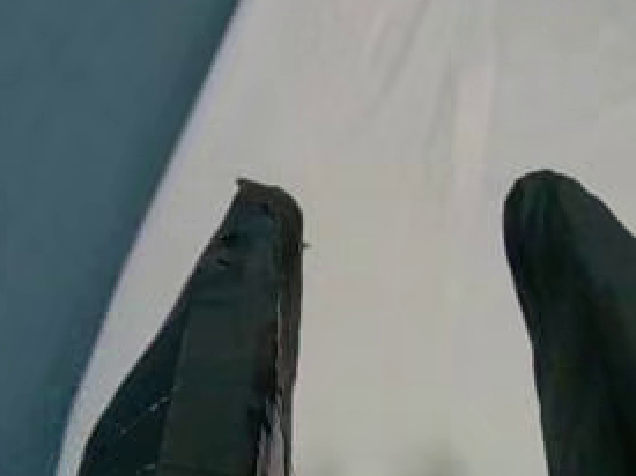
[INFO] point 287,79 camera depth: 488 mm
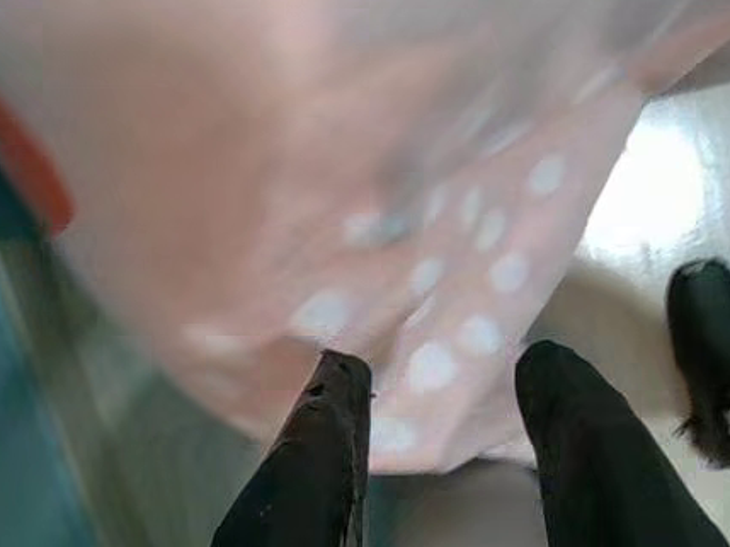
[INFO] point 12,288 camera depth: 616 mm
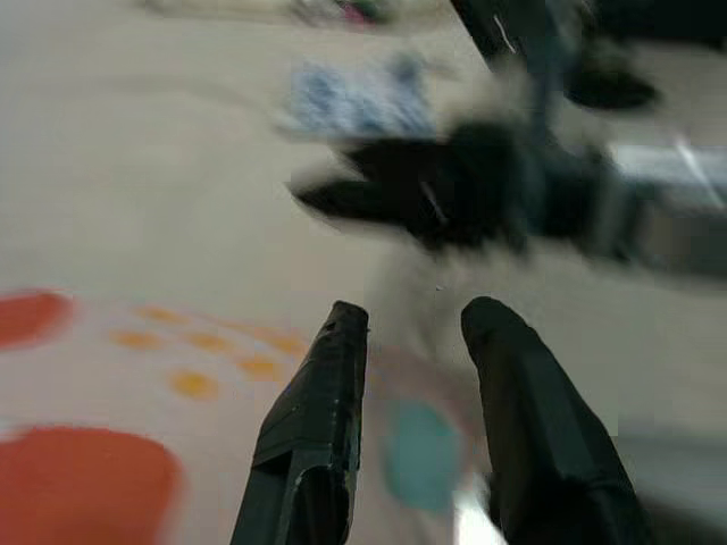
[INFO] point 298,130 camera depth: 650 mm
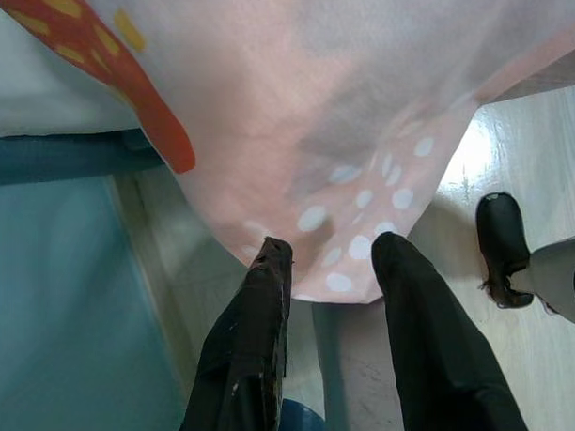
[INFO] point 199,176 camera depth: 139 mm
